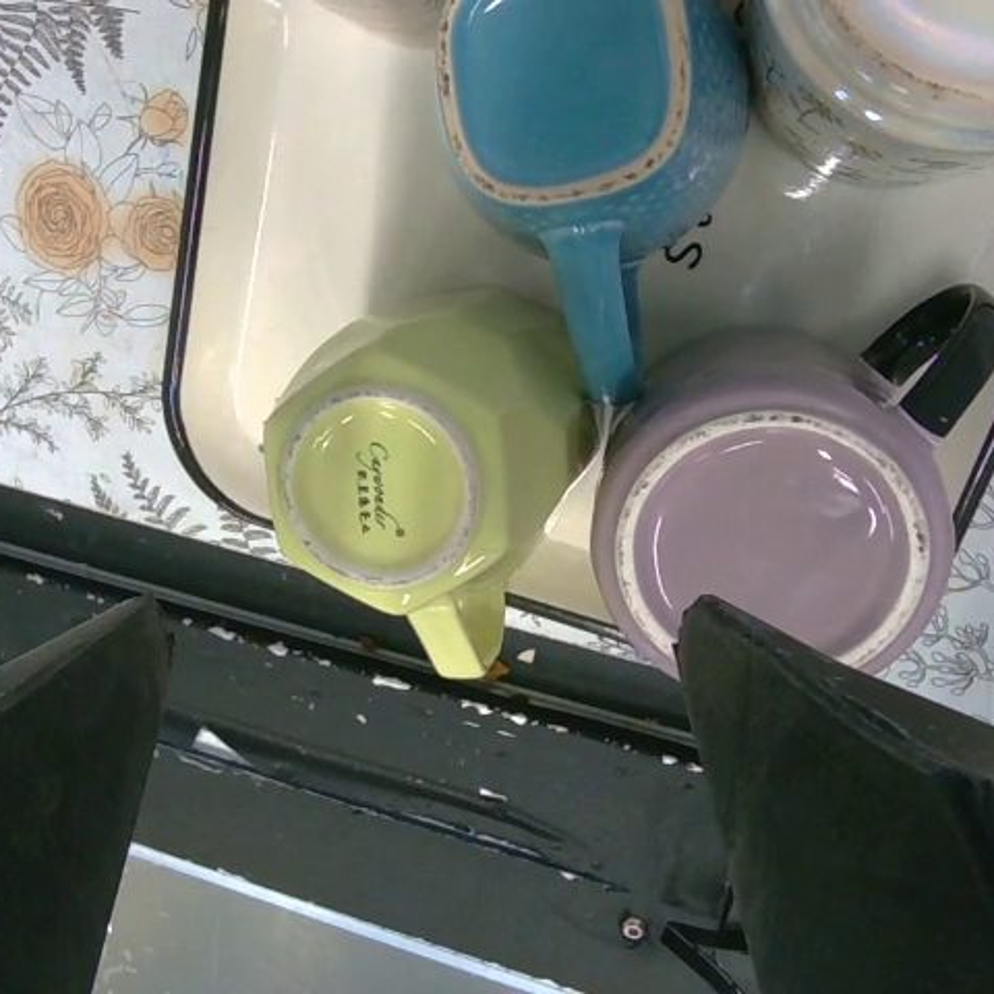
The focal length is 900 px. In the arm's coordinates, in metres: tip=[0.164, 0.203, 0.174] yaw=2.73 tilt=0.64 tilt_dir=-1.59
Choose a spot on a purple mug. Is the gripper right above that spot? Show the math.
Purple mug: at (769, 498)
Going straight down, the gripper lands at: (493, 521)
Gap right in the picture ≈ 0.059 m
Gap up in the picture ≈ 0.003 m
Picture right, in the arm's axes = (cos(yaw), sin(yaw)) = (cos(2.73), sin(2.73)) = (-0.916, 0.400)
Picture up, in the arm's axes = (-sin(yaw), cos(yaw)) = (-0.400, -0.916)
Move = gap right * picture right + gap up * picture up = 0.059 * (-0.916, 0.400) + 0.003 * (-0.400, -0.916) = (-0.055, 0.021) m
New position = tip + move = (0.164, 0.203) + (-0.055, 0.021) = (0.109, 0.224) m
Distance to move = sqrt((-0.055)^2 + 0.021^2) = 0.059 m
Lined up (within 0.02 m)? 0.059 >= 0.02, so no
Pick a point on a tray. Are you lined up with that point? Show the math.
Tray: at (342, 232)
Going straight down, the gripper lands at: (493, 521)
Gap right in the picture ≈ -0.078 m
Gap up in the picture ≈ 0.063 m
Picture right, in the arm's axes = (cos(yaw), sin(yaw)) = (cos(2.73), sin(2.73)) = (-0.916, 0.400)
Picture up, in the arm's axes = (-sin(yaw), cos(yaw)) = (-0.400, -0.916)
Move = gap right * picture right + gap up * picture up = -0.078 * (-0.916, 0.400) + 0.063 * (-0.400, -0.916) = (0.046, -0.089) m
New position = tip + move = (0.164, 0.203) + (0.046, -0.089) = (0.210, 0.114) m
Distance to move = sqrt(0.046^2 + (-0.089)^2) = 0.100 m
Lined up (within 0.02 m)? 0.100 >= 0.02, so no
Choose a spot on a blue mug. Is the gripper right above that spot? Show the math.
Blue mug: at (591, 88)
Going straight down, the gripper lands at: (493, 521)
Gap right in the picture ≈ 0.016 m
Gap up in the picture ≈ 0.090 m
Picture right, in the arm's axes = (cos(yaw), sin(yaw)) = (cos(2.73), sin(2.73)) = (-0.916, 0.400)
Picture up, in the arm's axes = (-sin(yaw), cos(yaw)) = (-0.400, -0.916)
Move = gap right * picture right + gap up * picture up = 0.016 * (-0.916, 0.400) + 0.090 * (-0.400, -0.916) = (-0.051, -0.076) m
New position = tip + move = (0.164, 0.203) + (-0.051, -0.076) = (0.113, 0.127) m
Distance to move = sqrt((-0.051)^2 + (-0.076)^2) = 0.092 m
Lined up (within 0.02 m)? 0.092 >= 0.02, so no
